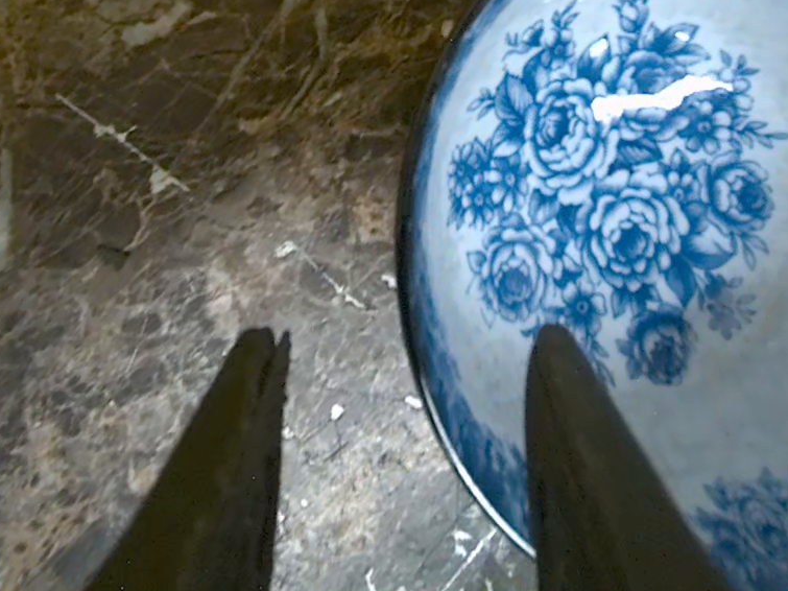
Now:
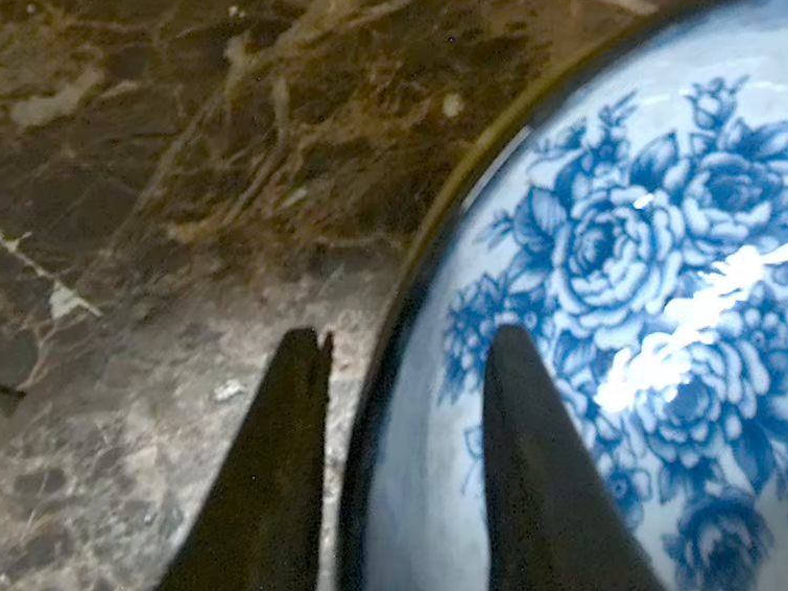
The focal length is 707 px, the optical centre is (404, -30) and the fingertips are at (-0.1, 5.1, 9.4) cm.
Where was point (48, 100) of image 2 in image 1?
[149, 26]
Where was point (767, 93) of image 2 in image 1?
[669, 0]
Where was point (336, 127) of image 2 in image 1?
[363, 46]
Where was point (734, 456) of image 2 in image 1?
[666, 281]
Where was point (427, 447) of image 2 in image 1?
[445, 250]
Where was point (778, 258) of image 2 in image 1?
[688, 131]
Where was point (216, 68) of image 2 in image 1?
[273, 1]
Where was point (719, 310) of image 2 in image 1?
[649, 173]
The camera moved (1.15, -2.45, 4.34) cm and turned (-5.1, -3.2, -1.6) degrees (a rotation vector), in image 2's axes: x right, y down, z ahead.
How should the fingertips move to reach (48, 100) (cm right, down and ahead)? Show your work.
In image 1: (149, 26)
Lens distortion: small
Corrected for the turn = (149, 26) rotated by (5.1, 3.2, 1.6) degrees = (193, -44)
Parallax in x = 193 − 48 = 145 px
Pixels from centre = 193 − 404 = -211 px
Depth = (focal length × move right − pixels from centre × move ahead) ÷ parallax = (707 × 1.15 − (-211) × 4.34) ÷ 145 = (813.05 − (-915.74)) ÷ 145 = 1728.79 ÷ 145 = 11.9 cm
Right of the camera ≈ -6.0 cm
Down from the camera ≈ 2.0 cm
From the fingertips = (right, down, depth) − fingertips = (-6.0, 2.0, 11.9) − (-0.1, 5.1, 9.4) = (-5.9, -3.1, 2.5) cm
Is that point where the fingertips would close? no
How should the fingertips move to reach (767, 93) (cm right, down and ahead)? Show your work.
In image 1: (669, 0)
Lens distortion: small
Corrected for the turn = (669, 0) rotated by (5.1, 3.2, 1.6) degrees = (715, -55)
Parallax in y = -55 − 93 = -148 px
Pixels from centre = -55 − (-30) = -25 px
Depth = (focal length × move down − pixels from centre × move ahead) ÷ parallax = (707 × (-2.45) − (-25) × 4.34) ÷ (-148) = (-1732.15 − (-108.5)) ÷ (-148) = -1623.65 ÷ (-148) = 11.0 cm
Right of the camera = (x − centre x) × depth ÷ focal length = (767 − 404) × 11.0 ÷ 707 = 5.6 cm
Down from the camera = (y − centre y) × depth ÷ focal length = (93 − (-30)) × 11.0 ÷ 707 = 1.9 cm
From the fingertips = (right, down, depth) − fingertips = (5.6, 1.9, 11.0) − (-0.1, 5.1, 9.4) = (5.7, -3.2, 1.6) cm
Is that point where the fingertips would close? no
